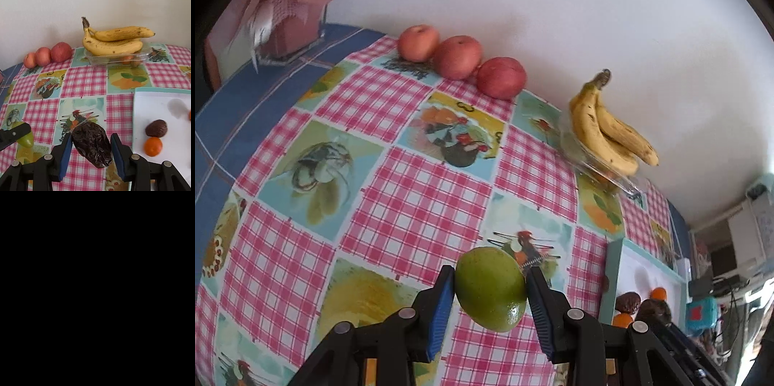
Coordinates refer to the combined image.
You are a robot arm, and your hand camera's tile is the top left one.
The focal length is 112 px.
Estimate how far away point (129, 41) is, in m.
0.252
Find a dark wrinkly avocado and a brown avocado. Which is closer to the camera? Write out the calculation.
Dark wrinkly avocado: at (92, 143), depth ≈ 10.6 cm
Brown avocado: at (156, 128), depth ≈ 17.2 cm
Comparison: 10.6 < 17.2
Closer: dark wrinkly avocado
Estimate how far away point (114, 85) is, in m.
0.268
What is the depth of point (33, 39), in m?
0.377
